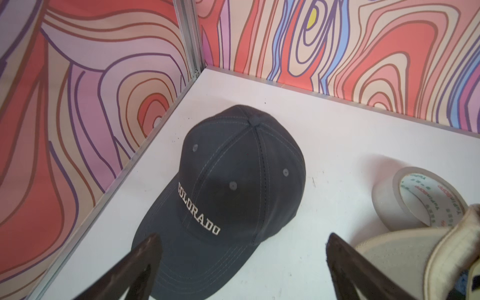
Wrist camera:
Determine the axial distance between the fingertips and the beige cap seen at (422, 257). Close to 5.7 centimetres.
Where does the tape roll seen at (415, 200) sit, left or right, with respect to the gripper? Confirmed: right.
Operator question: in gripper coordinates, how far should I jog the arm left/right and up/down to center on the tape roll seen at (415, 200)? Shift 29.1 centimetres to the right and 11.2 centimetres down.
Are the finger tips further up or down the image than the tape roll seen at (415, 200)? The finger tips are further down in the image.
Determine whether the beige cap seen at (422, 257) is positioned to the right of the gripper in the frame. Yes
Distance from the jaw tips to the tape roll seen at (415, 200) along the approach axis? About 14.9 centimetres.
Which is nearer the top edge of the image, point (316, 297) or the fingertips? The fingertips are closer to the top edge than point (316, 297).
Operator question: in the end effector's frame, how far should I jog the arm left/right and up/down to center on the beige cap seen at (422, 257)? The sideways and vertical offset from the gripper's axis to the beige cap seen at (422, 257) is 21.2 centimetres to the right and 10.8 centimetres down.
